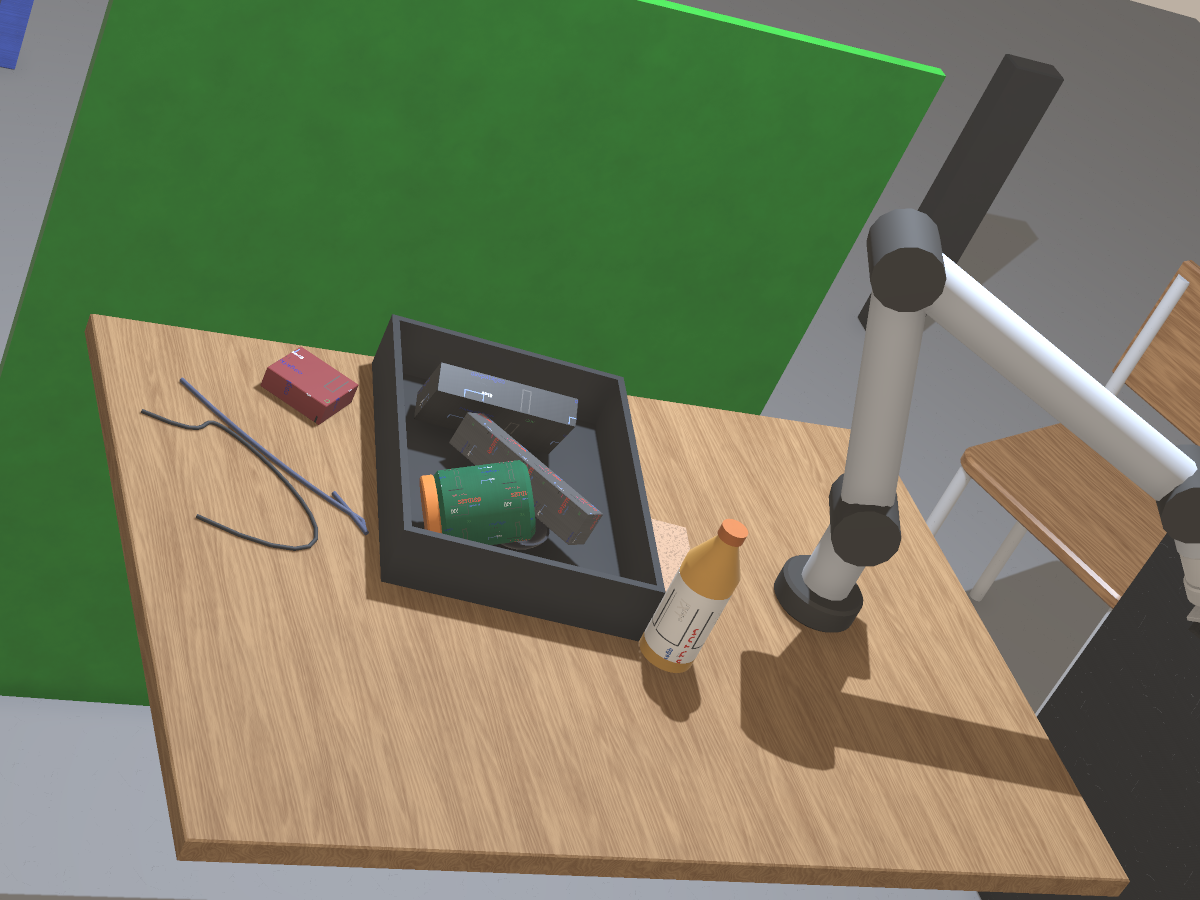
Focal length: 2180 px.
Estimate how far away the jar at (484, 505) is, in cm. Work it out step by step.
Actual span ≈ 11.8 cm
Opposite edges: (423, 513), (532, 499)
Span in the image = sqrt((532 - 423)^2 + (513 - 499)^2) = 110 px
Distance from the camera = focal length * actual span / span in the image = 2180 * 11.8 / 110 = 233.9 cm
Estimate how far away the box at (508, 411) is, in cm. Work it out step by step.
Actual span ≈ 18.4 cm
Opposite edges: (420, 389), (573, 428)
Span in the image = sqrt((573 - 420)^2 + (428 - 389)^2) = 158 px
Distance from the camera = focal length * actual span / span in the image = 2180 * 18.4 / 158 = 253.9 cm
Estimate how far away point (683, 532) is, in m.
2.558
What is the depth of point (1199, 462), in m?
2.474
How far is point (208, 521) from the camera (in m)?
2.271
